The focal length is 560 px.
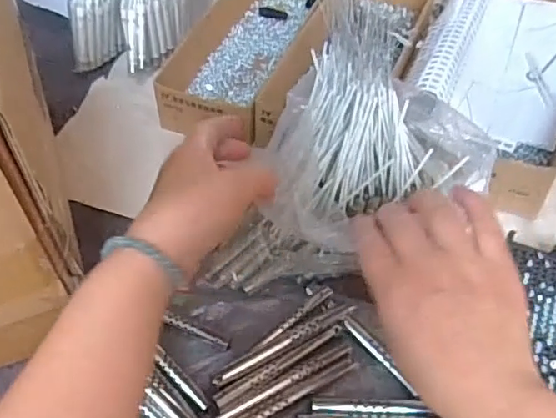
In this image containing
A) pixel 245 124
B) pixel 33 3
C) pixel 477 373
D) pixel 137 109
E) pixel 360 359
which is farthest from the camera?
pixel 33 3

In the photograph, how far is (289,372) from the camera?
1.283 feet

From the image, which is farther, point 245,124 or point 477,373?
point 245,124

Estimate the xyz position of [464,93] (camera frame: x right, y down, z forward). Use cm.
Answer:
(18.1, -11.1, 56.9)

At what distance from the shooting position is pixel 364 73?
0.432 metres

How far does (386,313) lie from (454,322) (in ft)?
0.120

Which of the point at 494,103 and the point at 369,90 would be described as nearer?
the point at 369,90

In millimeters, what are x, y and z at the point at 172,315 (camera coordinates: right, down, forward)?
(-81, 81, 419)

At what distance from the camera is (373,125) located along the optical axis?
43.1 centimetres

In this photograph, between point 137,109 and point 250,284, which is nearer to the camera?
point 250,284

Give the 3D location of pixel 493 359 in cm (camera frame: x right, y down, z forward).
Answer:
(10.8, 7.6, 28.9)

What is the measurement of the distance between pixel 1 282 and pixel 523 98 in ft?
1.620

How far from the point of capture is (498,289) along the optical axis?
0.302 metres

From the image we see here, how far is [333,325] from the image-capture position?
0.416m

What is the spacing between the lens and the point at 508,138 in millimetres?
538

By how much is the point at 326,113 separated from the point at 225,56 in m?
0.258

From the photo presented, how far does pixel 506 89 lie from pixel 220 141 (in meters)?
0.331

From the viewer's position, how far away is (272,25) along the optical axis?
69.8cm

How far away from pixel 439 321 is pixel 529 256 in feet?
0.647

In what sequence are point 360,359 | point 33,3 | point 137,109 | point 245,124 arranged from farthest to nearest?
1. point 33,3
2. point 137,109
3. point 245,124
4. point 360,359

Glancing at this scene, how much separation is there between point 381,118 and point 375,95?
0.017 metres

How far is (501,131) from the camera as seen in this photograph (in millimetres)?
542

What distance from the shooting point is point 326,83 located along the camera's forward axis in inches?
17.25
